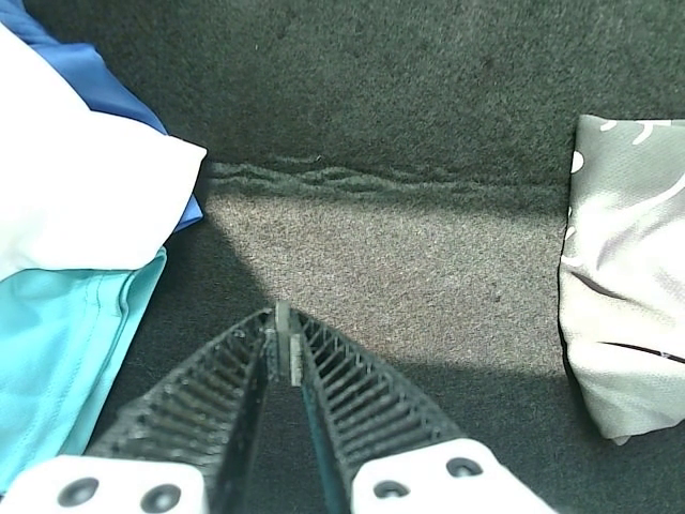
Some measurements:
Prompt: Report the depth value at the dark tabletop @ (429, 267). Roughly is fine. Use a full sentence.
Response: The range from the camera to the dark tabletop @ (429, 267) is 9 inches.

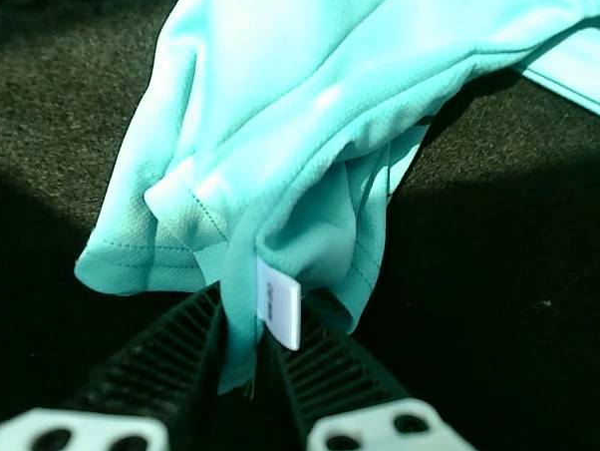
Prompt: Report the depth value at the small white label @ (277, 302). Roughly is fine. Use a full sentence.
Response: The range from the camera to the small white label @ (277, 302) is 4 inches.

